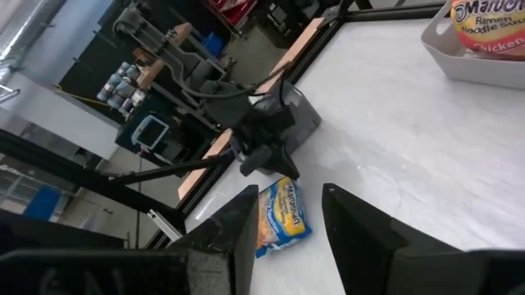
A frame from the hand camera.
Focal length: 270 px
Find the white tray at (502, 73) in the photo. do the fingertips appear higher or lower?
lower

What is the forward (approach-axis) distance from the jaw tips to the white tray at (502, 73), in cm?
23.4cm

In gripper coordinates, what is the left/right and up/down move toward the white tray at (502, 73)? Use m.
right: 0.277m, up: 0.030m

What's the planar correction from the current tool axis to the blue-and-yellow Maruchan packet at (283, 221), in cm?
right: 2.2cm, down: 21.1cm

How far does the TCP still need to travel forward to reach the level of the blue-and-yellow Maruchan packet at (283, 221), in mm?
272mm

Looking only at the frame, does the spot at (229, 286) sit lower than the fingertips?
yes

